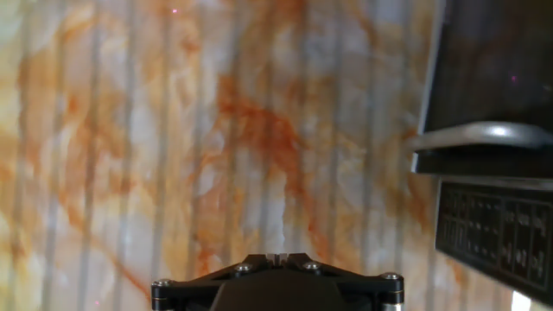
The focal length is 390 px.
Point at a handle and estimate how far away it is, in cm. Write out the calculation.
Pixel: (479, 133)
Endpoints: (480, 122), (480, 143)
Size in the image = 143 − 122 = 21 px
Physical size ≈ 1.4 cm
Depth = focal length × physical size ÷ size in the image = 390 × 1.4 ÷ 21 = 26.0 cm
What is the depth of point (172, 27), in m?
0.462
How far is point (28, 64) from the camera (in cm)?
45.7
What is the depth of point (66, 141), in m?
0.456
